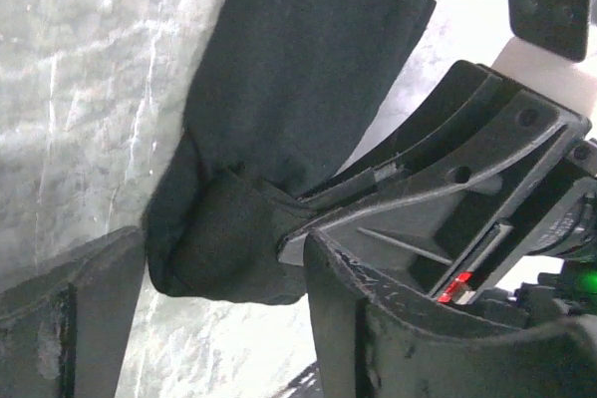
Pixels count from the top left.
(1) Need depth of the black cloth at (323,18) from the camera. Use centimeters. Just the number.
Solution: 17.4
(2) To center the gripper on the black cloth at (323,18), go left or right?
Solution: right
